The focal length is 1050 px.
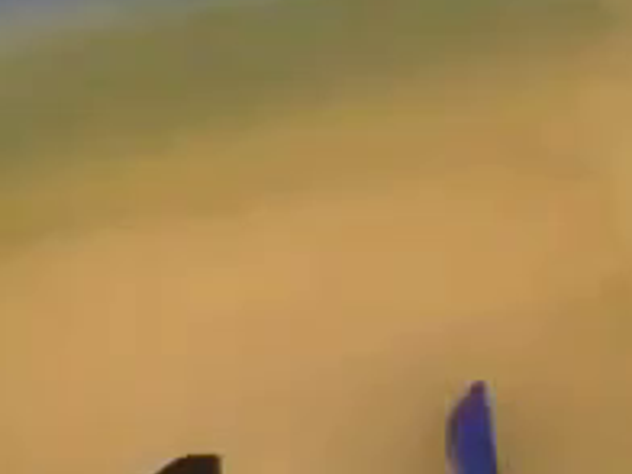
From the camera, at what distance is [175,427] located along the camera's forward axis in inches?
8.35

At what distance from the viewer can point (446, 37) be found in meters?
0.228

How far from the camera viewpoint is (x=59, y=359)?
0.715ft

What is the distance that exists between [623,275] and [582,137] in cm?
3.2

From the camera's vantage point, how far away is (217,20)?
193mm

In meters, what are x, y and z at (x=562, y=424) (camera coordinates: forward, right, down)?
(0.207, 0.050, 0.038)

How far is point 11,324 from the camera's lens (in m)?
0.221

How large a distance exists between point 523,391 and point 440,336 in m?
0.020

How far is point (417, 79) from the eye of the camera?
233 millimetres

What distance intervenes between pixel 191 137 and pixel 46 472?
0.249ft

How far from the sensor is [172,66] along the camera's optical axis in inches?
8.02

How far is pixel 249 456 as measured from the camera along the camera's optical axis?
0.687ft

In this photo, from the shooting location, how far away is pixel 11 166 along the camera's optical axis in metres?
0.222

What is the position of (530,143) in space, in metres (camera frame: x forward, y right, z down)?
(0.228, 0.047, -0.020)

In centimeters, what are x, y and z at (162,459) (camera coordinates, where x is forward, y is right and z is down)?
(21.0, -3.1, 4.5)

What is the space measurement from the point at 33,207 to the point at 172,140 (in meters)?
0.033
